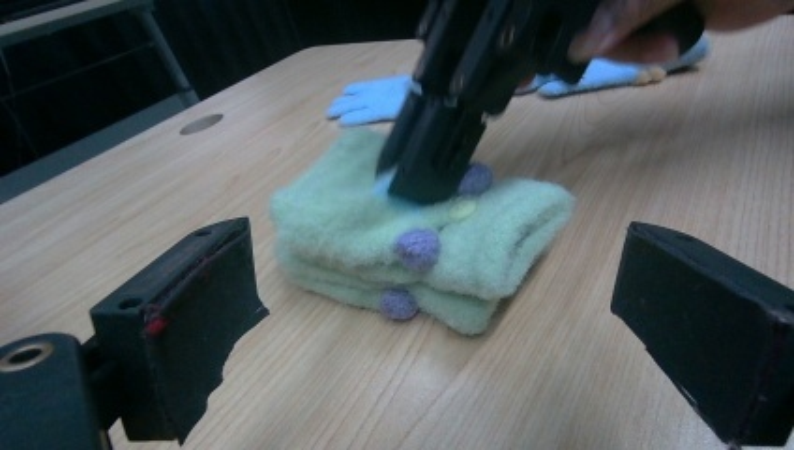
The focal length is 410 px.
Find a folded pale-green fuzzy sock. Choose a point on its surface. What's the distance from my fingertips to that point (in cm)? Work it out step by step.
Where the fingertips would meet: pixel (433, 248), depth ≈ 11.2 cm
Folded pale-green fuzzy sock: pixel (469, 248), depth ≈ 14.0 cm
Ahead = object depth - fingertip depth = 14.0 - 11.2 = 2.8 cm
Right of the fingertips ≈ 1.5 cm
Down from the fingertips ≈ 0.2 cm
Straight-line distance = sqrt(ahead^2 + right^2 + down^2) = sqrt(2.8^2 + 1.5^2 + 0.2^2) = 3.2 cm
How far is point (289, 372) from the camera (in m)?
0.156
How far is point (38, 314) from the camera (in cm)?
22.8
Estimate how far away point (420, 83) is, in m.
0.165
